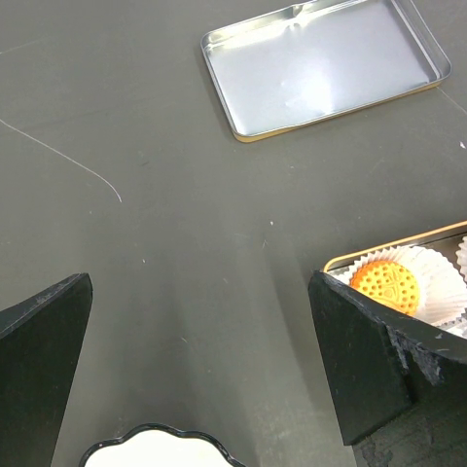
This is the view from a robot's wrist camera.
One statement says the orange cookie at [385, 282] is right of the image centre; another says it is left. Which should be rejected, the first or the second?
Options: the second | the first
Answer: the second
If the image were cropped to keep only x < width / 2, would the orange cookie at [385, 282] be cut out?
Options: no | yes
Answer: yes
